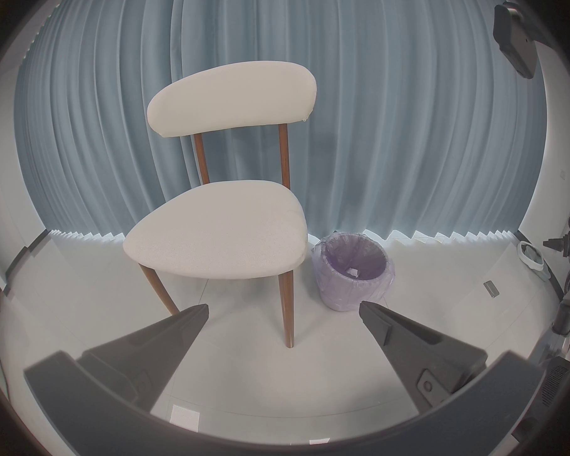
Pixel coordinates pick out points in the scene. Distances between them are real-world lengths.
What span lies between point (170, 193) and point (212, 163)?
289 mm

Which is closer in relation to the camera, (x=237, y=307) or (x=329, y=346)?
(x=329, y=346)

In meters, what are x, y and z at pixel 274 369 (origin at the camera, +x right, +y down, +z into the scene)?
(-0.030, 0.454, 0.420)

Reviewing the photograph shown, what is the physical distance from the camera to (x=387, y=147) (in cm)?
62.6

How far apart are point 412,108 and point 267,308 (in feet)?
3.388

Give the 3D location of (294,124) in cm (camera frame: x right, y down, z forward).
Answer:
(4.0, -39.4, 55.6)

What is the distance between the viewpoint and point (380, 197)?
0.780 metres

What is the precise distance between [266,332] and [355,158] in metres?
0.790

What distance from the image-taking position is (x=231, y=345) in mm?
482

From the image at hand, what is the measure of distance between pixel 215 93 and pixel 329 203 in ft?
1.954

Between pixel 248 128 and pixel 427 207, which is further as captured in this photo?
pixel 427 207

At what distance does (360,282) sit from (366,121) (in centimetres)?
60.1

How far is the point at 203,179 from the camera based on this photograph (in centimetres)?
54.1

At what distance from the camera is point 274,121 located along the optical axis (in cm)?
39.6

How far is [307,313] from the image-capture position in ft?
1.914

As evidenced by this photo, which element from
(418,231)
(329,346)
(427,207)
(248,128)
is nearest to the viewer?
(329,346)

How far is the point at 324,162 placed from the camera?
650mm

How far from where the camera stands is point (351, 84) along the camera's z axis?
1.561 feet

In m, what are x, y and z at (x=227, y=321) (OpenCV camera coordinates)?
(-0.221, 0.362, 0.555)

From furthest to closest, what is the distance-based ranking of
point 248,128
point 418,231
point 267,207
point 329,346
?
point 418,231, point 248,128, point 329,346, point 267,207

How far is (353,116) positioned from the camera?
1.847 feet

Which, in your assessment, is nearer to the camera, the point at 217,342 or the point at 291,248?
the point at 291,248

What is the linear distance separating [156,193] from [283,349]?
0.913 meters
